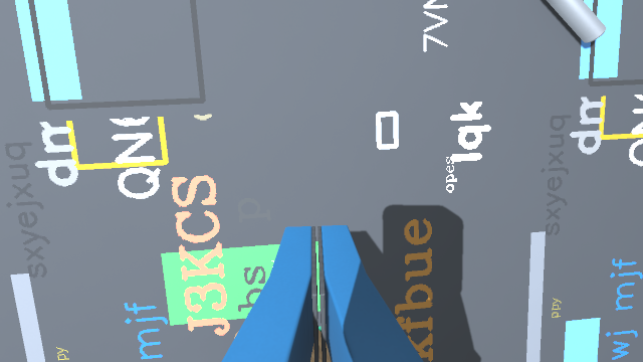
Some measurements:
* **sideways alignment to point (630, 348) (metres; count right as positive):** 0.18
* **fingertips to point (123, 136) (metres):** 0.10
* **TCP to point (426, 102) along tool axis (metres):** 0.05
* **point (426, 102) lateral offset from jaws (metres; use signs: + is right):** 0.05
